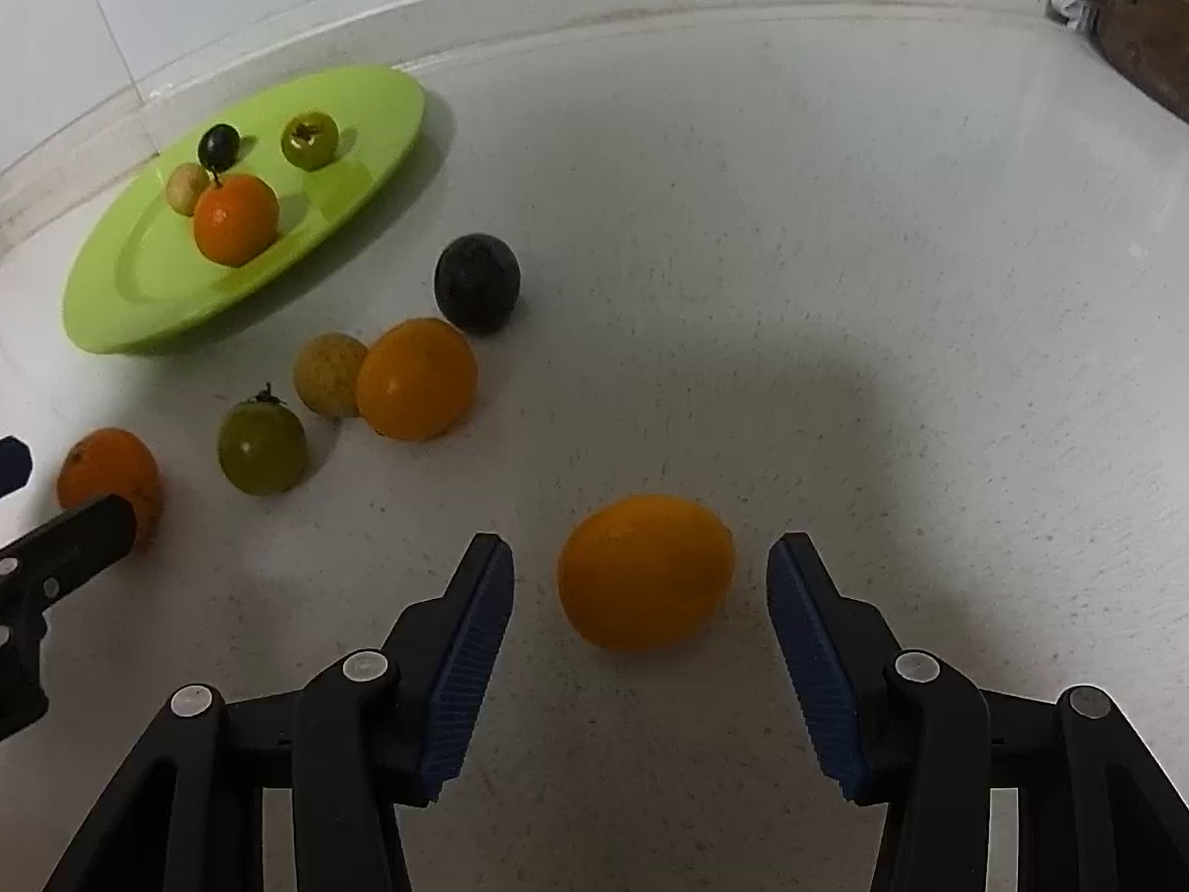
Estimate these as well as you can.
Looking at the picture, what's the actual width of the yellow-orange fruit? Around 1.4 inches, I'd say.
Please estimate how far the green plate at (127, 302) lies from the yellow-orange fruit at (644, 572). That's roughly 10.5 inches.
